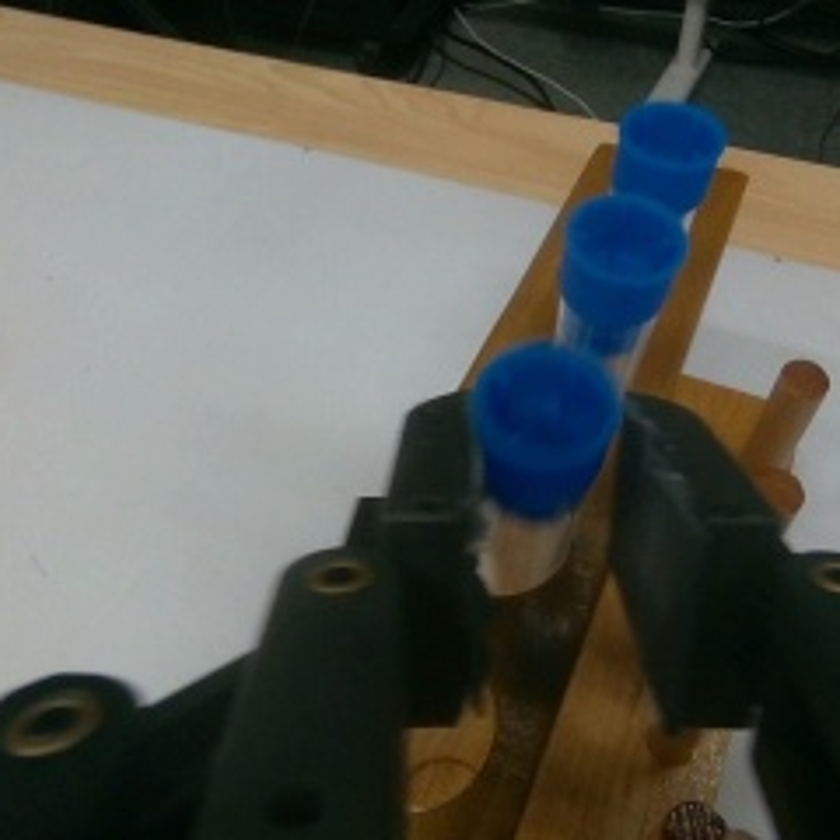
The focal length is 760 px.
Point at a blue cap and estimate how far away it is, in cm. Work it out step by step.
Pixel: (547, 400)
Edges: (505, 509), (567, 353)
Span in pixels = √((567 − 505)² + (509 − 353)²) = 168 px
Real span ≈ 1.8 cm
Depth = focal length × real span / span in pixels = 760 × 1.8 / 168 = 8.1 cm
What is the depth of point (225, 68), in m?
0.419
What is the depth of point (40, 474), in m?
0.229
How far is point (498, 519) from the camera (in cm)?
8.6
